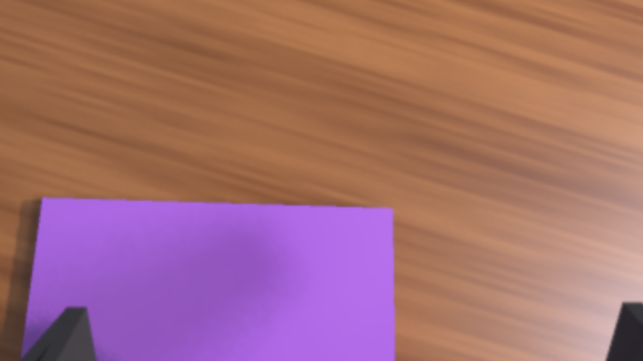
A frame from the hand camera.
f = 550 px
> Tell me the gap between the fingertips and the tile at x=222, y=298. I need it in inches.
Around 2.4 inches, I'd say.
